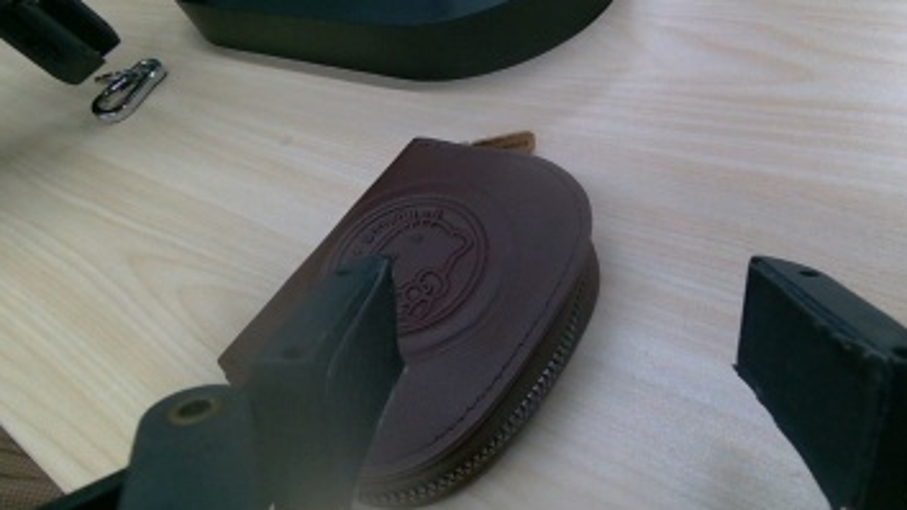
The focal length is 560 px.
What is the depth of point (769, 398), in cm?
9.0
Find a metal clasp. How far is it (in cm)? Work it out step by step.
Pixel: (129, 83)
Edges: (93, 104), (163, 79)
Apparent size = √((163 - 93)² + (104 - 79)²) = 74 px
Physical size ≈ 4.1 cm
Depth = focal length · physical size / apparent size = 560 · 4.1 / 74 = 31.0 cm
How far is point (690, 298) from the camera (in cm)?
16.3
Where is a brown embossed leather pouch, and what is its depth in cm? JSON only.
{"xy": [472, 211], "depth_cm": 16.7}
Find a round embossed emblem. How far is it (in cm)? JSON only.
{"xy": [424, 231], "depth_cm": 16.7}
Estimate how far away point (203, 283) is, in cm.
21.6
